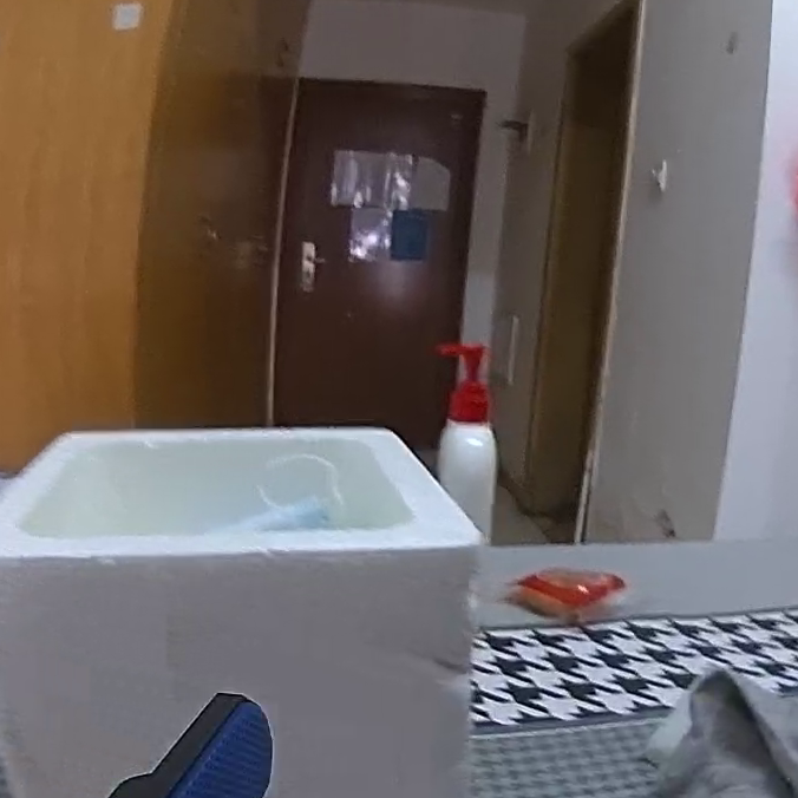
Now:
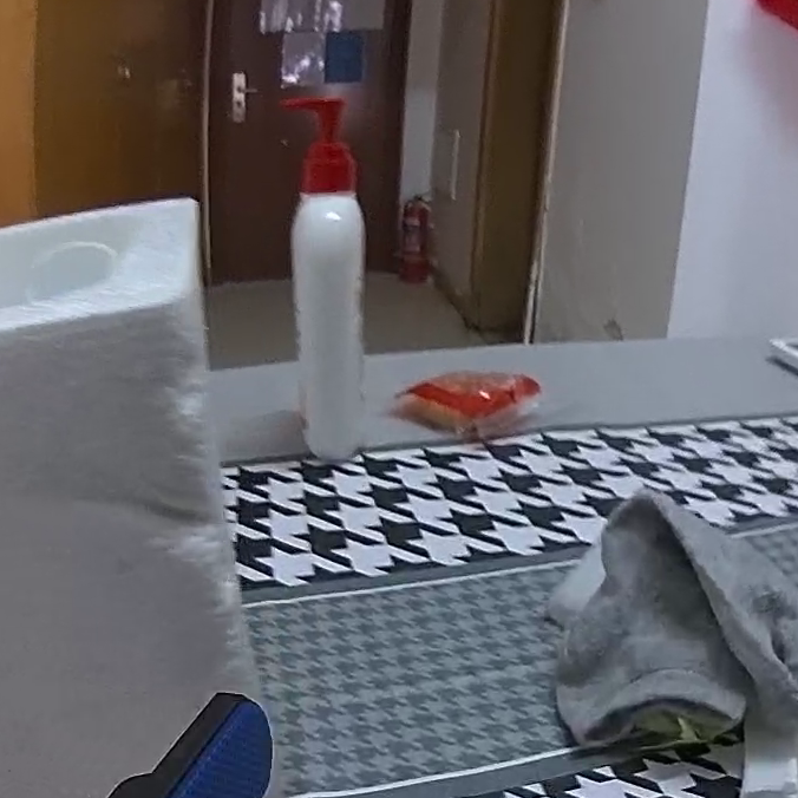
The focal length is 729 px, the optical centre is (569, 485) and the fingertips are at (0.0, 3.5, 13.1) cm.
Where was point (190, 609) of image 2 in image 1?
[447, 729]
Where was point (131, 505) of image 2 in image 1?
[427, 661]
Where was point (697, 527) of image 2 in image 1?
[756, 691]
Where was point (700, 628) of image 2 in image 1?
[759, 759]
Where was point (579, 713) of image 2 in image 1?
out of view
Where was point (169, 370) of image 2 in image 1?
[466, 581]
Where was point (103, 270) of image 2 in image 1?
[326, 482]
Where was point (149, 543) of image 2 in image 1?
[434, 685]
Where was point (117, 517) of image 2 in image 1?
[419, 667]
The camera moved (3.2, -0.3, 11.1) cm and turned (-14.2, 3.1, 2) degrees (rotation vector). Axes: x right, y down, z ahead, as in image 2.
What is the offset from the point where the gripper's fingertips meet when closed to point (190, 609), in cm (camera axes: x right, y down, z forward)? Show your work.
Match in image 1: (447, 729)
Lens distortion: too large to triangulate
Depth by eye ≈ 14.7 cm
Right of the camera ≈ -8.6 cm
Down from the camera ≈ 2.8 cm
From the fingertips = (right, down, depth) - fingertips = (-8.6, 2.8, 14.7) - (0.0, 3.5, 13.1) = (-8.6, -0.7, 1.6) cm
Is that point where the fingertips would close? no
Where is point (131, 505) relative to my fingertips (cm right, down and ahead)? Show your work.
Match in image 1: (427, 661)
Lens distortion: too large to triangulate
Depth by eye ≈ 13.0 cm
Right of the camera ≈ -9.0 cm
Down from the camera ≈ 0.4 cm
From the fingertips = (right, down, depth) - fingertips = (-9.0, 0.4, 13.0) - (0.0, 3.5, 13.1) = (-9.0, -3.1, -0.1) cm
Is that point where the fingertips would close? no
